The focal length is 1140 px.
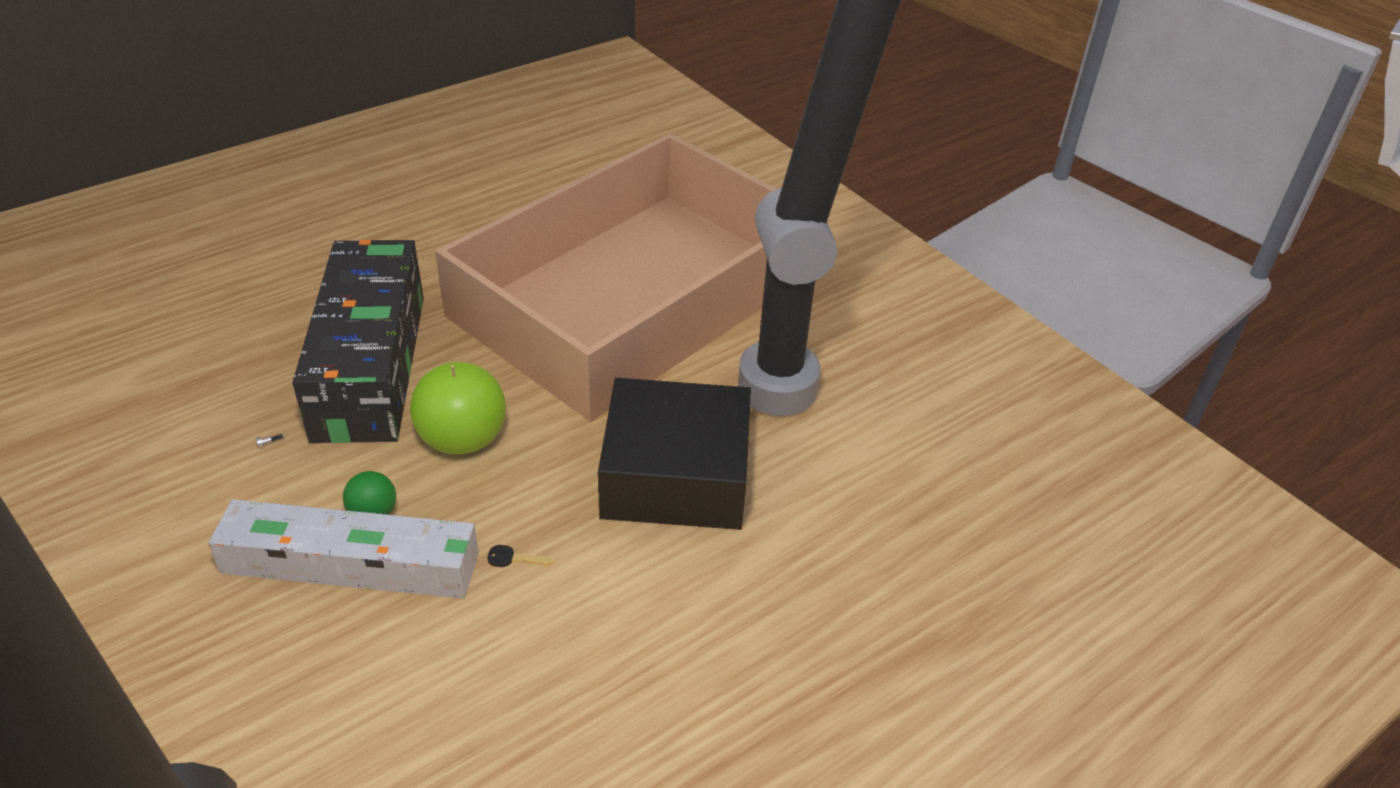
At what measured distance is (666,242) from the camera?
1164mm

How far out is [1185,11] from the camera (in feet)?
5.715

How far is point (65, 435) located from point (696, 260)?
0.581 m

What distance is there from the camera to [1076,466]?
955 mm

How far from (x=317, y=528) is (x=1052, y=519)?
0.564m

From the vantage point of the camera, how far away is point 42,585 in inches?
15.29

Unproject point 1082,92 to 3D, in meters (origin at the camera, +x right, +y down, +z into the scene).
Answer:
(0.643, -0.507, 1.920)

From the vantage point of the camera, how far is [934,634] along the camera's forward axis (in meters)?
0.824

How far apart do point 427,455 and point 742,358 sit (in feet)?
0.911

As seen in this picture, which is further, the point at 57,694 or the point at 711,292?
the point at 711,292

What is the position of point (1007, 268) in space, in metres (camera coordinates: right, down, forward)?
(0.493, -0.201, 1.830)

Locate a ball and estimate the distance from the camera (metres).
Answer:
[369, 493], 0.855 metres

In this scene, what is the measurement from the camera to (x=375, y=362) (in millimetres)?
913

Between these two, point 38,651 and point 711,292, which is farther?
point 711,292

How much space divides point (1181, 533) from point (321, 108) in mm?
1009

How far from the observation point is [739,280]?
1.038 metres

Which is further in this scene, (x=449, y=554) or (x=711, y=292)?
(x=711, y=292)

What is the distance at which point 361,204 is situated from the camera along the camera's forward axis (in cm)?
119.8
